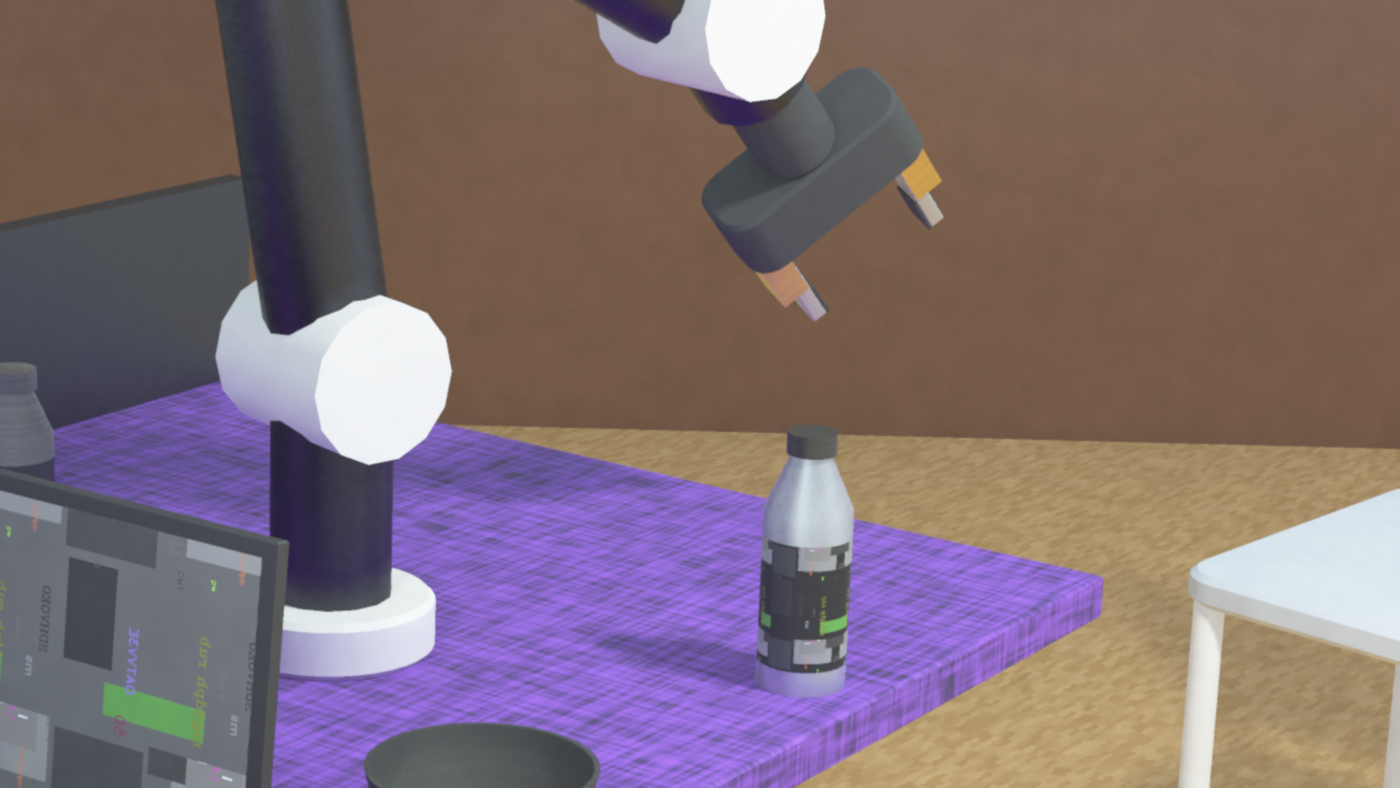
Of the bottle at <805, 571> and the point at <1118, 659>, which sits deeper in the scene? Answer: The point at <1118, 659>
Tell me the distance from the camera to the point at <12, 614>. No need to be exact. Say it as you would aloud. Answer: One hundred sixty-one centimetres
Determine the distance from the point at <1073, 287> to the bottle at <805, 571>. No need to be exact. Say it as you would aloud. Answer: Three hundred nine centimetres
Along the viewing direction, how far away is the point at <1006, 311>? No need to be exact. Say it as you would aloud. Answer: Four hundred ninety-four centimetres
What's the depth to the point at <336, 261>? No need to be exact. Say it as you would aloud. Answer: One hundred eighty-six centimetres
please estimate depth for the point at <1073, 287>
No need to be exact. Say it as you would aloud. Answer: Four hundred ninety-three centimetres
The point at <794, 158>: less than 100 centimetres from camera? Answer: No
